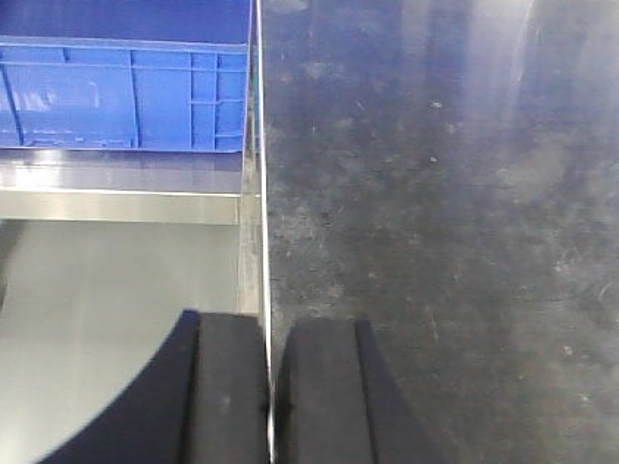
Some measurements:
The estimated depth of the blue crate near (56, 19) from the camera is 103.0 cm.
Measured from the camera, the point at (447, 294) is 28.4 cm away.
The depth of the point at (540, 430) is 25.3 cm.
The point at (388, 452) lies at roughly 8.8 cm from the camera.
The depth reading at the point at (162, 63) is 76.7 cm.
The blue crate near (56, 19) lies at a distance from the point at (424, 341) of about 93.0 cm.
